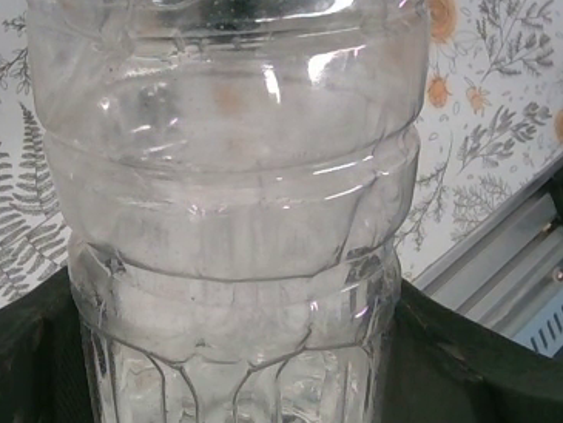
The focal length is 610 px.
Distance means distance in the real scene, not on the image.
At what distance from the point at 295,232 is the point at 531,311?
438mm

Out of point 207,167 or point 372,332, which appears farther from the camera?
point 372,332

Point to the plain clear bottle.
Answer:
(233, 124)

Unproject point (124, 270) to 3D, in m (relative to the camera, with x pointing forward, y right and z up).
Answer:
(0.091, -0.024, -0.009)

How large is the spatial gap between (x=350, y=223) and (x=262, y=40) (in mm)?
31

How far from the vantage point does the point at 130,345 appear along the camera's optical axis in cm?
9.4

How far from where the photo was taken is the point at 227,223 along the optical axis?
86mm

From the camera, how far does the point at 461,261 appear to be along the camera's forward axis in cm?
44.1

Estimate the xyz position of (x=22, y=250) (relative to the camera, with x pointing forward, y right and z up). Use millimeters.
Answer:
(281, -125, -19)

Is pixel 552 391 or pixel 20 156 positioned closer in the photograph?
pixel 552 391

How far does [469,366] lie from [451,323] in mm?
18

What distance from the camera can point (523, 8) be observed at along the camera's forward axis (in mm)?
476

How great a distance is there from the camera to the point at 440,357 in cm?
8.6

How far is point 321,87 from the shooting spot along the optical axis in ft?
0.28

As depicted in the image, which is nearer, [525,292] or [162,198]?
[162,198]

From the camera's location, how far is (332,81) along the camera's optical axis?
0.09 m

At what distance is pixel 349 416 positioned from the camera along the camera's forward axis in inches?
4.22

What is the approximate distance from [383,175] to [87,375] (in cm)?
7.1
